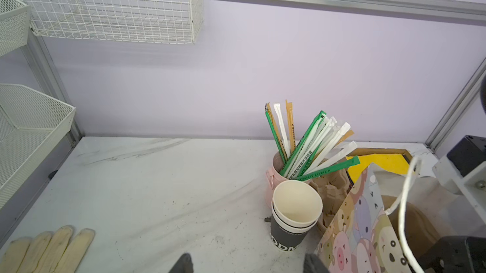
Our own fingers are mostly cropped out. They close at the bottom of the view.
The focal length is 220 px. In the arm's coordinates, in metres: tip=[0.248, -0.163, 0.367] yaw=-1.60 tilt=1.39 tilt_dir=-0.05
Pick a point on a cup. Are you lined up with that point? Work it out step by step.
Cup: pixel (295, 204)
Going straight down, the gripper lands: below the picture
Error right in the picture ≈ 0.119 m
Error up in the picture ≈ 0.237 m
Picture right, in the arm's axes = (cos(yaw), sin(yaw)) = (cos(-1.60), sin(-1.60)) = (-0.029, -1.000)
Picture up, in the arm's axes = (-sin(yaw), cos(yaw)) = (1.000, -0.029)
Move = error right × picture right + error up × picture up = 0.119 × (-0.029, -1.000) + 0.237 × (1.000, -0.029) = (0.234, -0.126) m
Goal = tip + move = (0.248, -0.163) + (0.234, -0.126) = (0.482, -0.289) m
Distance to move = √(0.234² + (-0.126)²) = 0.266 m
Lined up (within 0.02 m)? 0.266 ≥ 0.02, so no
